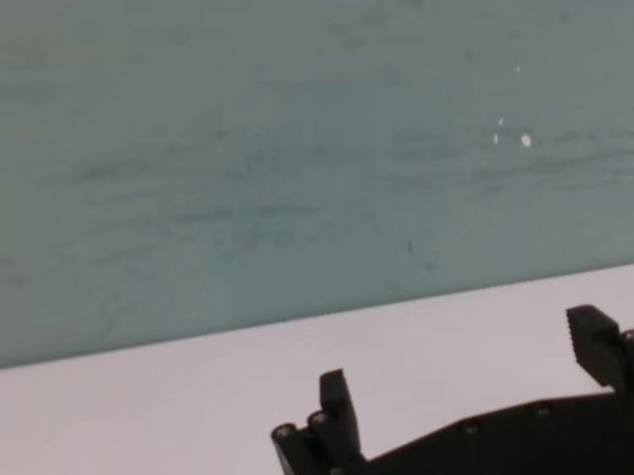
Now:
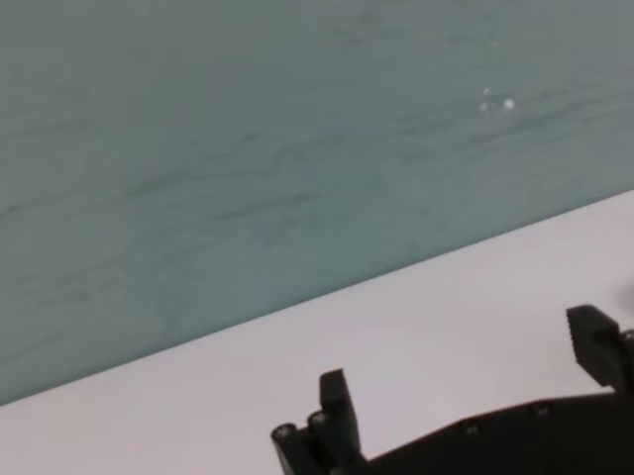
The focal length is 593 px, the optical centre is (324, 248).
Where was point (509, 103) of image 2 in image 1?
[526, 140]
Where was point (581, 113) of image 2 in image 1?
[609, 163]
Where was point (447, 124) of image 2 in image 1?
[449, 154]
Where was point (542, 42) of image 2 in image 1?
[574, 75]
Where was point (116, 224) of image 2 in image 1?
[58, 213]
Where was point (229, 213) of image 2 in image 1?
[186, 219]
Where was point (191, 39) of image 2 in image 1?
[165, 20]
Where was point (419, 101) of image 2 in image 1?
[420, 124]
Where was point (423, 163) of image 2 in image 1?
[416, 195]
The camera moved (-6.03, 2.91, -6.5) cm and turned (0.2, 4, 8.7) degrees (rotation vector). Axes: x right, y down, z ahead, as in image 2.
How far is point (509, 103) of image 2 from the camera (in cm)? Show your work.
In image 1: (526, 140)
Lens distortion: small
Without the rotation = (526, 140) rotated by (-0.2, -4, -8.7) degrees = (463, 119)
Disparity in x = 463 − 509 = -46 px
Pixels from centre = 463 − 324 = 139 px
Depth = (focal length × move right − pixels from centre × move ahead) / disparity = (593 × (-6.03) − 139 × (-6.5)) / (-46) = (-3575.79 − (-903.5)) / (-46) = -2672.29 / (-46) = 58.1 cm
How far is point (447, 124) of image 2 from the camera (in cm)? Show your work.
In image 1: (449, 154)
Lens distortion: small
Without the rotation = (449, 154) rotated by (-0.2, -4, -8.7) degrees = (391, 143)
Disparity in x = 391 − 447 = -56 px
Pixels from centre = 391 − 324 = 67 px
Depth = (focal length × move right − pixels from centre × move ahead) / disparity = (593 × (-6.03) − 67 × (-6.5)) / (-56) = (-3575.79 − (-435.5)) / (-56) = -3140.29 / (-56) = 56.1 cm
